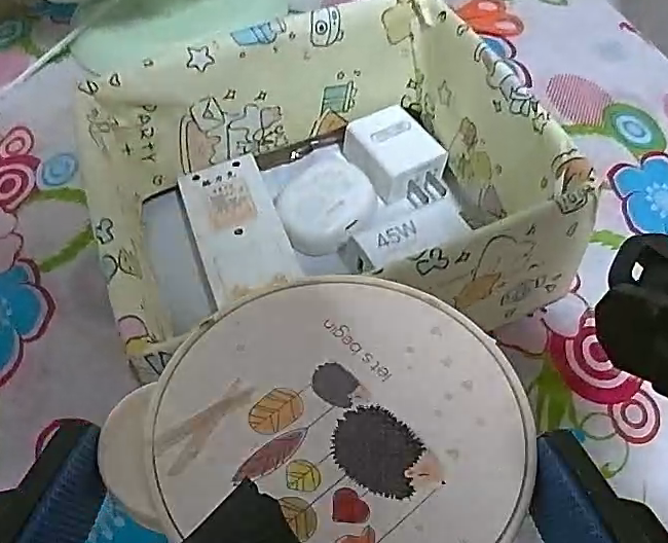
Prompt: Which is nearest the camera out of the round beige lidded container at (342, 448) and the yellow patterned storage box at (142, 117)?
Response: round beige lidded container

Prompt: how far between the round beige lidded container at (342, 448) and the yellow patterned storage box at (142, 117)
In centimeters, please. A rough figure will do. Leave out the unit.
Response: 24

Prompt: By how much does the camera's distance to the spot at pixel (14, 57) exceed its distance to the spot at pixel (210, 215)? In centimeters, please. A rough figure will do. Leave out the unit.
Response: 12

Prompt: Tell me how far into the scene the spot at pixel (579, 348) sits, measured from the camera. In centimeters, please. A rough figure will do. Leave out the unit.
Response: 31

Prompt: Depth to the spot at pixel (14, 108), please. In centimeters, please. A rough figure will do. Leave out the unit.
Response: 41

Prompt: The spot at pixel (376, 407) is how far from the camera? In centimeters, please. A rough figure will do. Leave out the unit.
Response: 12

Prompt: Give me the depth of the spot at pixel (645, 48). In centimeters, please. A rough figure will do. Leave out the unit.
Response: 46

